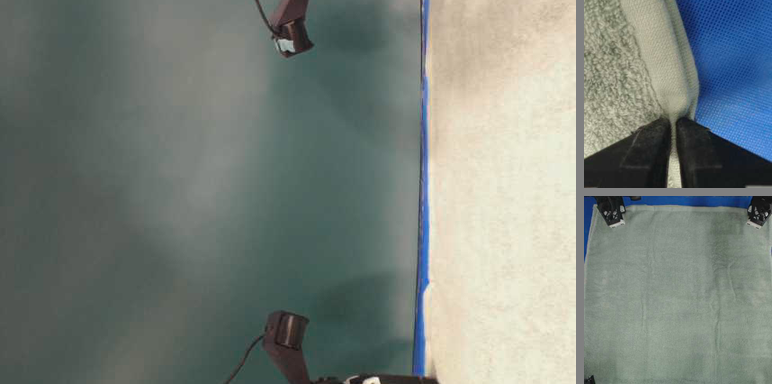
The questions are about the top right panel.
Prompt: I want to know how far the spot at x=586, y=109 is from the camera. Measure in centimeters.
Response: 16.2 cm

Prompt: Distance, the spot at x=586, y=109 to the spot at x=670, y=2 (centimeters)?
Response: 6.3 cm

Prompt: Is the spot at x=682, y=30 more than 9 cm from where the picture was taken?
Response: Yes

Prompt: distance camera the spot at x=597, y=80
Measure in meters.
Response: 0.160 m

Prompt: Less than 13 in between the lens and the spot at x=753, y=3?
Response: Yes

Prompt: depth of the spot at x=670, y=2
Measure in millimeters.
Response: 158 mm

